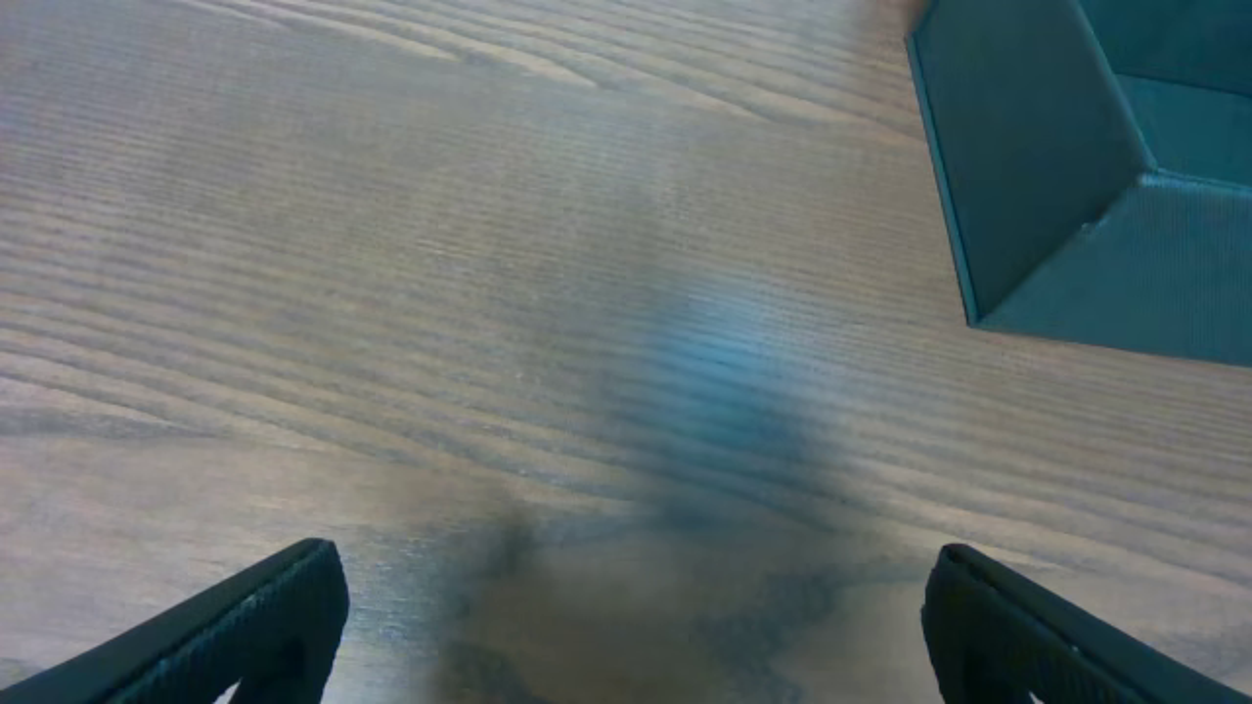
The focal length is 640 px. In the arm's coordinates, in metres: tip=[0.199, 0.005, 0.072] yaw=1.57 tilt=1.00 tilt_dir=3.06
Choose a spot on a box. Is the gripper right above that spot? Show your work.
Box: at (1084, 94)
Spot straight below the gripper: (583, 643)
Offset right in the picture ≈ 0.141 m
Offset up in the picture ≈ 0.148 m
Picture right, in the arm's axes = (cos(yaw), sin(yaw)) = (cos(1.57), sin(1.57)) = (0.001, 1.000)
Picture up, in the arm's axes = (-sin(yaw), cos(yaw)) = (-1.000, 0.001)
Move = offset right · picture right + offset up · picture up = 0.141 · (0.001, 1.000) + 0.148 · (-1.000, 0.001) = (-0.148, 0.141) m
New position = tip + move = (0.199, 0.005) + (-0.148, 0.141) = (0.051, 0.146) m
Distance to move = √((-0.148)² + 0.141²) = 0.204 m
Lined up (within 0.02 m)? 0.204 ≥ 0.02, so no
